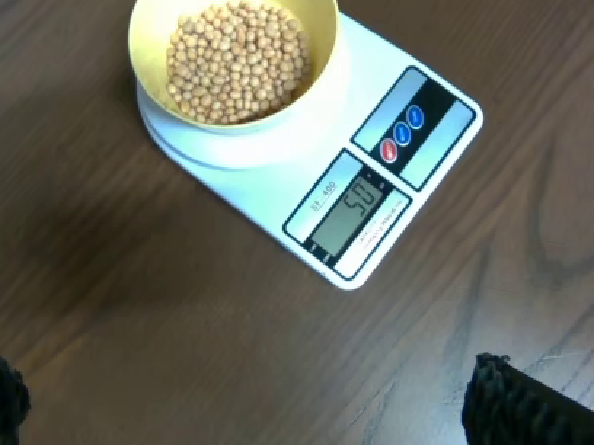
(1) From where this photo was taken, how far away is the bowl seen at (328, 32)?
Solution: around 27.4 cm
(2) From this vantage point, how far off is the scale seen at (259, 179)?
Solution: around 30.5 cm
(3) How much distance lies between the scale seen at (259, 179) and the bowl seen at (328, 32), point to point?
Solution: around 9.7 cm
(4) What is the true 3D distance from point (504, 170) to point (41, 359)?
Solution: around 33.6 cm
